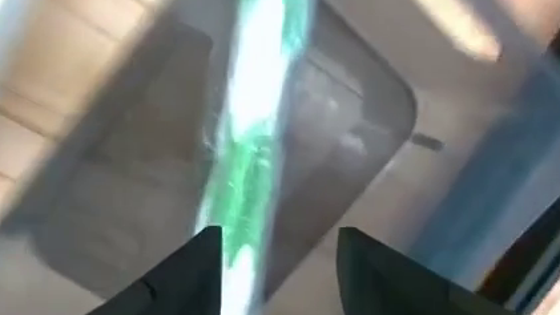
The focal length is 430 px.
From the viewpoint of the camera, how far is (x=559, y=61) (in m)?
0.226

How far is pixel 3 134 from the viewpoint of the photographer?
176mm

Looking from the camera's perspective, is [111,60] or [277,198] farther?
[277,198]

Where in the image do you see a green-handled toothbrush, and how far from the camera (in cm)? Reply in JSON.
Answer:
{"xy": [250, 129], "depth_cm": 19.2}

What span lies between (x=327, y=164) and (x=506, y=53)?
10.2 centimetres

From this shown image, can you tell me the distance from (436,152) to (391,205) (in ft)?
0.114

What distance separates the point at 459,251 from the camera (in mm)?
231

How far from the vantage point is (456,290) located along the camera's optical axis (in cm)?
7.4

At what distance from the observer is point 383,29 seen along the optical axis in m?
0.204

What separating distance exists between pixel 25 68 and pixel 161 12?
62 millimetres

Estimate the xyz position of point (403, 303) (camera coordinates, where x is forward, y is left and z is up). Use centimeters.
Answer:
(7.2, -2.0, -2.4)

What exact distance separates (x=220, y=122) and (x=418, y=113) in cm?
9.7

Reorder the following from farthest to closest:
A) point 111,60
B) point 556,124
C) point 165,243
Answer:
point 556,124 → point 165,243 → point 111,60

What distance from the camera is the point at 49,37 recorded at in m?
0.173

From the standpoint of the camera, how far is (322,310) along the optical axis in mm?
232

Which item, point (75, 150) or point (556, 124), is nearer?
point (75, 150)

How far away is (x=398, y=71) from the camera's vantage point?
0.688 ft

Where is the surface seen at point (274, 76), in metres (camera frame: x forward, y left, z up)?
(0.196, 0.003, 0.036)
